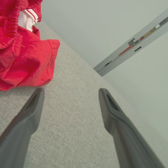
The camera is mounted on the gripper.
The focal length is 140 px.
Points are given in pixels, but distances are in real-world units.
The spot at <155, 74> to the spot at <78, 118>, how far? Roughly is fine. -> roughly 66 centimetres
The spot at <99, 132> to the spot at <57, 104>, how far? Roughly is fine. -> roughly 11 centimetres
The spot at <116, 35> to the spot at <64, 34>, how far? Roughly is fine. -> roughly 25 centimetres
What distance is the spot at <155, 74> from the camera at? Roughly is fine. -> Maybe 77 centimetres.
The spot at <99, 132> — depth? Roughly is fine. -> Maybe 27 centimetres.
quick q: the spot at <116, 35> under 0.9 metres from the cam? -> yes
